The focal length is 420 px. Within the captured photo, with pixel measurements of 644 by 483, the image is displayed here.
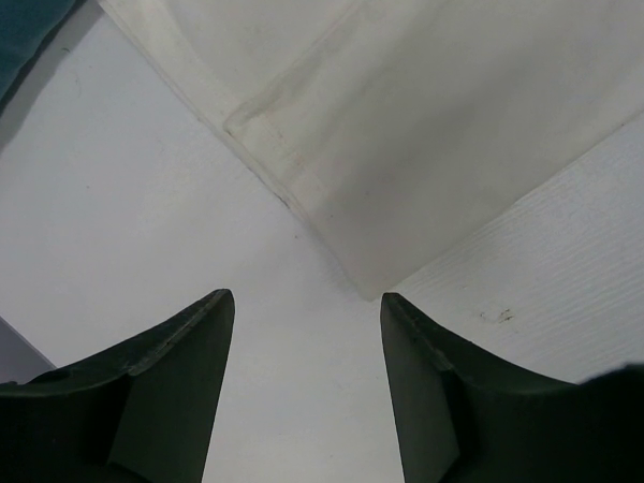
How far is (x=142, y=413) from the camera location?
0.245ft

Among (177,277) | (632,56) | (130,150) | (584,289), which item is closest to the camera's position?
(632,56)

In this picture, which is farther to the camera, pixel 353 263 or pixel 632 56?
pixel 353 263

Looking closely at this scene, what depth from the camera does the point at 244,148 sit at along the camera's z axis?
21.6 cm

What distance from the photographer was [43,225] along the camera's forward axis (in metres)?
0.263

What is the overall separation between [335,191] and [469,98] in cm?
7.5

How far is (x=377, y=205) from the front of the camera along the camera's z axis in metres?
0.213

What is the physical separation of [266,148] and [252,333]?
4.56 inches

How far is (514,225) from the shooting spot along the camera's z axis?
20.3 cm

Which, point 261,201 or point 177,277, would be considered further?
point 177,277

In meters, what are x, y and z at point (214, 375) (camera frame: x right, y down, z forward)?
(-0.032, 0.040, 0.124)

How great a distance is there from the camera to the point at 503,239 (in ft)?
0.679

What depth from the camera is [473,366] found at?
8.0 cm

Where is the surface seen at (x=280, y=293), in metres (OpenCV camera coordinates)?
(-0.024, 0.031, 0.246)

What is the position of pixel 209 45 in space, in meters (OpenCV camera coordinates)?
(-0.053, -0.093, 0.200)

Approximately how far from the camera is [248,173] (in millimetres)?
221

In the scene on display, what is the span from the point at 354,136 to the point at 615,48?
0.111m

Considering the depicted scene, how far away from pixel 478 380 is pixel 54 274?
11.48 inches

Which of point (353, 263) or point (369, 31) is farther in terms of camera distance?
point (353, 263)

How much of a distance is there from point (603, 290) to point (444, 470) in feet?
0.591

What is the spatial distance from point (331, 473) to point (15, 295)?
0.847ft

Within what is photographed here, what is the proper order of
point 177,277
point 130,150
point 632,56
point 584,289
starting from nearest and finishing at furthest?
point 632,56 < point 584,289 < point 130,150 < point 177,277

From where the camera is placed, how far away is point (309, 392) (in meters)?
0.271
